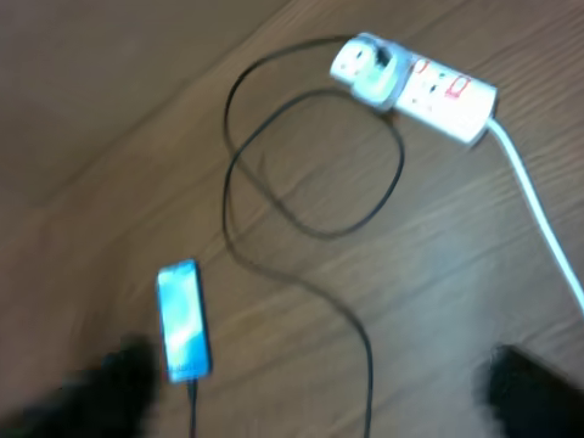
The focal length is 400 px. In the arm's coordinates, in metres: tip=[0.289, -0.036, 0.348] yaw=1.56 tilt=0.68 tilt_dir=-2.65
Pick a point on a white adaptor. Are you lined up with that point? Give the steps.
White adaptor: at (396, 79)
Going straight down, the gripper lands at: (454, 299)
Offset right in the image ≈ -0.048 m
Offset up in the image ≈ 0.241 m
Image right, in the arm's axes = (cos(yaw), sin(yaw)) = (cos(1.56), sin(1.56)) = (0.011, 1.000)
Image up, in the arm's axes = (-sin(yaw), cos(yaw)) = (-1.000, 0.011)
Move = offset right * image right + offset up * image up = -0.048 * (0.011, 1.000) + 0.241 * (-1.000, 0.011) = (-0.242, -0.045) m
New position = tip + move = (0.289, -0.036) + (-0.242, -0.045) = (0.047, -0.081) m
Distance to move = sqrt((-0.242)^2 + (-0.045)^2) = 0.246 m
Lined up (within 0.02 m)? 0.246 >= 0.02, so no
